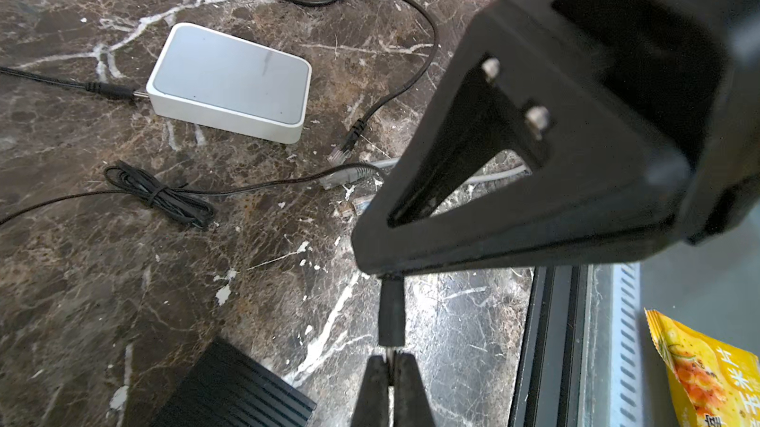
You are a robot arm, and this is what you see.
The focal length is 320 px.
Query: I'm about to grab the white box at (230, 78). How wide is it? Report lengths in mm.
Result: Roughly 72 mm.
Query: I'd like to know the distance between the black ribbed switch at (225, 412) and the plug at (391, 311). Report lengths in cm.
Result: 12.3 cm
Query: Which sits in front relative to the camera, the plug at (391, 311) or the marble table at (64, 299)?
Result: The plug, it seems.
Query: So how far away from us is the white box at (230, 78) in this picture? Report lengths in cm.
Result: Its depth is about 23.8 cm.
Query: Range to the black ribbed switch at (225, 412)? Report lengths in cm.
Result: 15.8 cm.
